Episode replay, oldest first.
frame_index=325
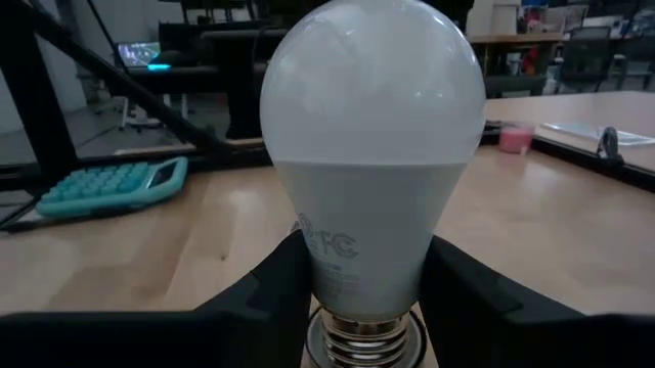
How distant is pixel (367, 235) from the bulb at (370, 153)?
~2.0cm
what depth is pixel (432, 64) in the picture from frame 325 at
~6.5cm
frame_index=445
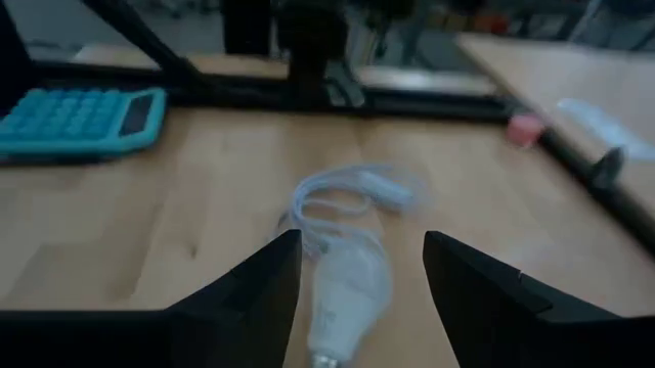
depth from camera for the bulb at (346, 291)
~27.2cm
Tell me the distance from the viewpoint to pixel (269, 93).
~46.4cm
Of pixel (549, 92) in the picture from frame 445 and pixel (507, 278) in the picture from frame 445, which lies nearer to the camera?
pixel (507, 278) in the picture from frame 445
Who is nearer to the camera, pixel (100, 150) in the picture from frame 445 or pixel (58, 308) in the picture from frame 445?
pixel (58, 308) in the picture from frame 445
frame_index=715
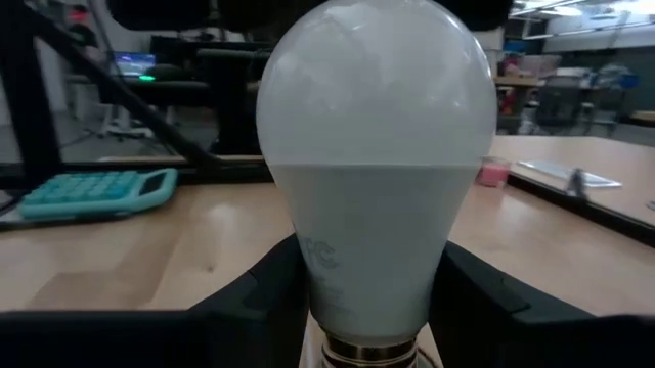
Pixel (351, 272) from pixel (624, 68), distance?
~549.8cm
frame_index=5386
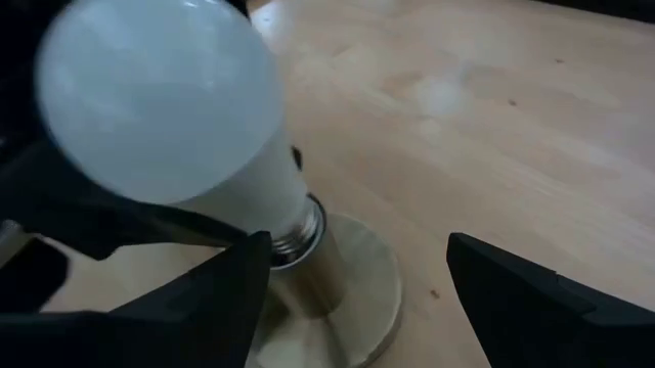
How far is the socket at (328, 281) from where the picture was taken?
~15.5cm
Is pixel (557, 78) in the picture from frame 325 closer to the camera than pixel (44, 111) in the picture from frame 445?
no
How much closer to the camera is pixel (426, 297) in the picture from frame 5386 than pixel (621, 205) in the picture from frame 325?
16.5cm
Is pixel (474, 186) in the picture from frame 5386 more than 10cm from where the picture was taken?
yes
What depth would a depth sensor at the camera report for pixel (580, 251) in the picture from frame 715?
~35.2cm
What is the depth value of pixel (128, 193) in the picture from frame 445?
~32.4cm
